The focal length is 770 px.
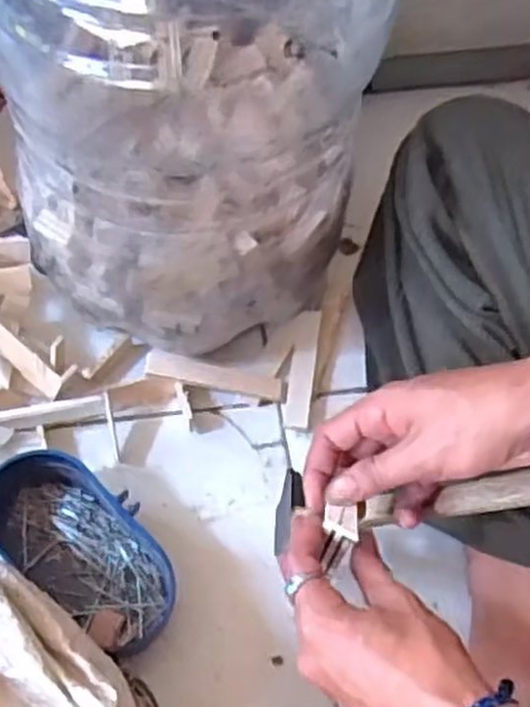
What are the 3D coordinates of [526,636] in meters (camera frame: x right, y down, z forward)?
(0.159, 0.176, 0.468)

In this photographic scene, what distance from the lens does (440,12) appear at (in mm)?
731

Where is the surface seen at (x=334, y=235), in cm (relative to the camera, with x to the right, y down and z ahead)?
(4.7, -7.9, 57.6)

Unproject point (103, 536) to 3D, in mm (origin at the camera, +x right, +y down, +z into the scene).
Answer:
(-115, 132, 529)

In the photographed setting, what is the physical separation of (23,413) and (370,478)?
0.252 metres

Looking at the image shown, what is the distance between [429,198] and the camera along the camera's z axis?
0.565 m

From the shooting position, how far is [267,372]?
618 mm

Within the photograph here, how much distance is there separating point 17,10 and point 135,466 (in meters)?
0.302

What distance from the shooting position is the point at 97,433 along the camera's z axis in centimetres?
58.1

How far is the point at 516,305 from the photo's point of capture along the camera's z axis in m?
0.534

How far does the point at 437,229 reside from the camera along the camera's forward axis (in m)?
0.560

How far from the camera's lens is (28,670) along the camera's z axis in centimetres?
35.9

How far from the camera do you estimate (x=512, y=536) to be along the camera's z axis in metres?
0.497

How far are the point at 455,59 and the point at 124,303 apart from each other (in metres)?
0.421

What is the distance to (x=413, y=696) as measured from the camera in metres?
0.362
